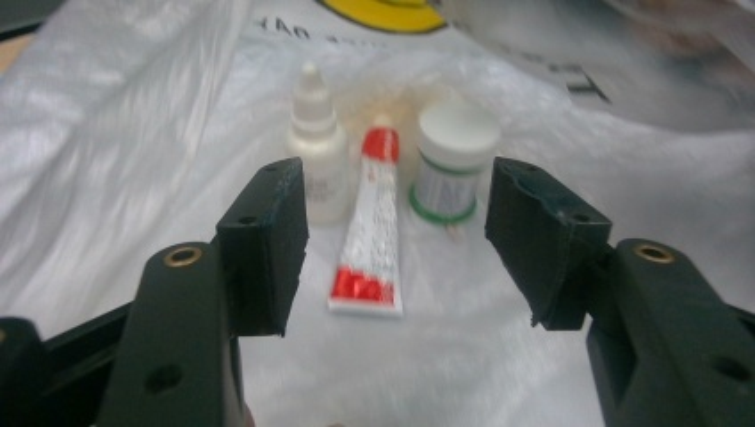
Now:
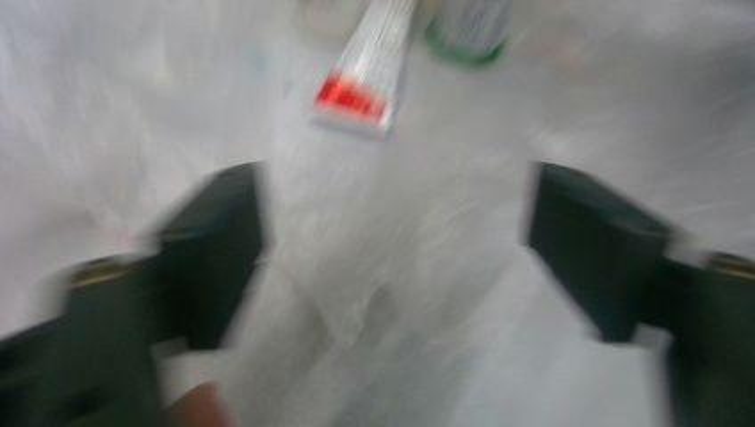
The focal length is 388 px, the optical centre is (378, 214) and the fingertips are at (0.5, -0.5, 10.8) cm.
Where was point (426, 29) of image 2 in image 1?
[408, 192]
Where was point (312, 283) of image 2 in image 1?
out of view
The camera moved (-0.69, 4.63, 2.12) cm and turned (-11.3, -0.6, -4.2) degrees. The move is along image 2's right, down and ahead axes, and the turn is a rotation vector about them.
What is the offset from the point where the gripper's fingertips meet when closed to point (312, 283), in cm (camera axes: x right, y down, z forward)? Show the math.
Same point in image 1: out of view, so can't triangulate
Estimated depth ≈ 12.7 cm
Right of the camera = (x - centre x) * depth / focal length = (312 - 378) * 12.7 / 388 = -2.2 cm
Down from the camera = (y - centre y) * depth / focal length = (283 - 214) * 12.7 / 388 = 2.3 cm
From the fingertips = (right, down, depth) - fingertips = (-2.2, 2.3, 12.7) - (0.5, -0.5, 10.8) = (-2.7, 2.8, 1.9) cm
Would the fingertips close on that exact spot? no
